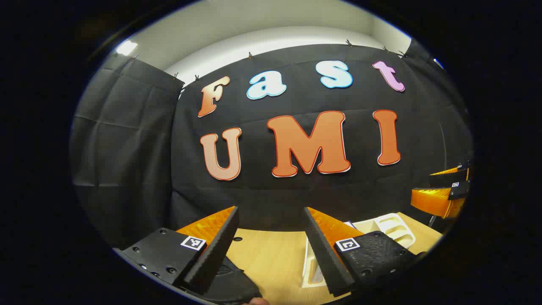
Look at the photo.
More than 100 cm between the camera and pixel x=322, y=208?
No
